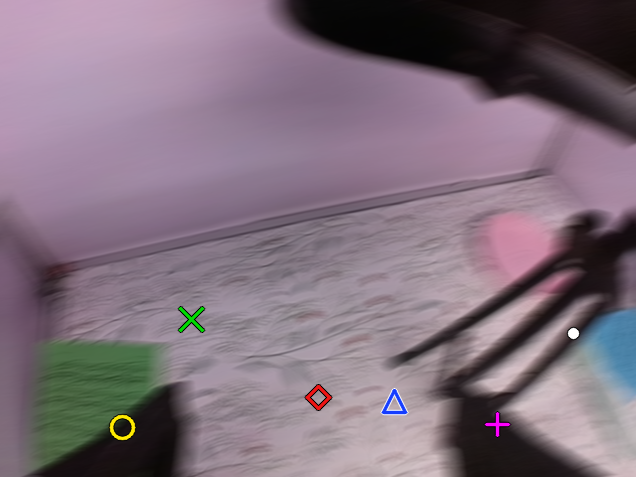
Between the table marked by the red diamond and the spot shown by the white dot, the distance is 31.3cm.
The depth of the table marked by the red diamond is 40.0cm.
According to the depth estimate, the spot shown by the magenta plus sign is 6.5cm from the camera.
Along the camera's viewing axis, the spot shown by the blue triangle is 40.0cm out.
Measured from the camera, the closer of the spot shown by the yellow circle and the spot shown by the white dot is the spot shown by the yellow circle.
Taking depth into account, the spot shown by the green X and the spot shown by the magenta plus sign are 45.5cm apart.
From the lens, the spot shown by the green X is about 45.5cm away.
